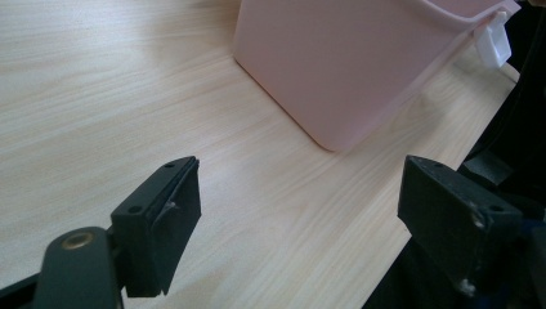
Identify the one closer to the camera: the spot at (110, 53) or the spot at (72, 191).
Looks like the spot at (72, 191).
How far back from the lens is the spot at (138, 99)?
Around 8.3 inches.
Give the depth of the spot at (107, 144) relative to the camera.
Depth: 7.2 inches.
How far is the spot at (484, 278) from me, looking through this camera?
The spot at (484, 278) sits about 2.7 inches away.
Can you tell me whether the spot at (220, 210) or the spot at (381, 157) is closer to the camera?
The spot at (220, 210) is closest.
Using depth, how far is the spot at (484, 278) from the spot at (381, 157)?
Best guess: 7.9 inches.
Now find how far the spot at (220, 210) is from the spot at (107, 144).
Approximately 3.4 inches.
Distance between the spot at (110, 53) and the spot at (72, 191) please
About 4.8 inches, straight-line.
